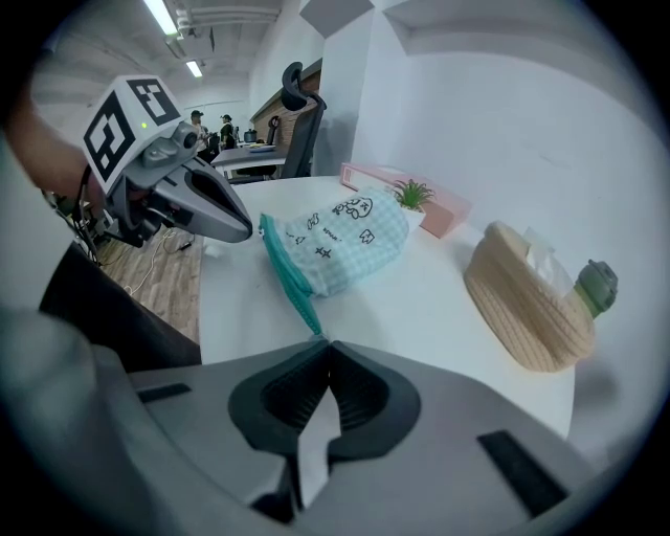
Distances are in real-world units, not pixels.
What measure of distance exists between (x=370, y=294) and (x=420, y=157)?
0.64 metres

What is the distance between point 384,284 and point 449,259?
15.4 cm

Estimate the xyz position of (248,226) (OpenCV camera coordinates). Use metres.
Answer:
(-0.094, -0.041, 0.158)

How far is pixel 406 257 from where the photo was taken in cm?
22.2

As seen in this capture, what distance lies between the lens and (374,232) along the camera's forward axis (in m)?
0.18

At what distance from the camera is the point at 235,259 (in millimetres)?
175

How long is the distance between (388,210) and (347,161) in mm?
604

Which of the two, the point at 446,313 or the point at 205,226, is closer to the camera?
the point at 205,226

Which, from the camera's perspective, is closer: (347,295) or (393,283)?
(347,295)

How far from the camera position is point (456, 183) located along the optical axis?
428mm

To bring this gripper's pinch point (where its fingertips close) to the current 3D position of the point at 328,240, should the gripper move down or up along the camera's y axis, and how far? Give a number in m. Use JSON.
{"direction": "up", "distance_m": 0.081}

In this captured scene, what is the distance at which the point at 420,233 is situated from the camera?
0.923 feet

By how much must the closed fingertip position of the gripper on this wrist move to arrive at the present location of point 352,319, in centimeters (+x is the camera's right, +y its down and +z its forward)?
(2.3, -0.1, 3.6)

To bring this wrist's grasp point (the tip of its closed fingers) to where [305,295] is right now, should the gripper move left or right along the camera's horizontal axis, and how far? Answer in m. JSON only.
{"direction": "left", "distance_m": 0.021}

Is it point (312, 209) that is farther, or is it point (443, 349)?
point (312, 209)

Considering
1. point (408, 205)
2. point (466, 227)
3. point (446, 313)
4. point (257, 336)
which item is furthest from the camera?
point (466, 227)

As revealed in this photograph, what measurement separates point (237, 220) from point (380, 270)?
17.5 cm

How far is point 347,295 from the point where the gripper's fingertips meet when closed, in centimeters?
6.2

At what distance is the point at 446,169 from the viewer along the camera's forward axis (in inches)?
17.32

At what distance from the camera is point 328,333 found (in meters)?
0.13

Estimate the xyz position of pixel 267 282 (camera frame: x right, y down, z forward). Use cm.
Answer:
(-7.1, 1.9, 15.8)

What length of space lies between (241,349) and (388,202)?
209 millimetres

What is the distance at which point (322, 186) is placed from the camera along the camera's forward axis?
16.26 inches

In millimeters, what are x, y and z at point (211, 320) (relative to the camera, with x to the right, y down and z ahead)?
(-111, 52, 117)

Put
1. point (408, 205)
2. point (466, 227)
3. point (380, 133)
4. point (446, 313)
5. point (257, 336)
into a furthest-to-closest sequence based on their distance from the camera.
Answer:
point (380, 133)
point (466, 227)
point (408, 205)
point (446, 313)
point (257, 336)

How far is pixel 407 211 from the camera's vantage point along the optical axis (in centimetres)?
23.7

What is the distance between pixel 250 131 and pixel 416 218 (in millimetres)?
4185
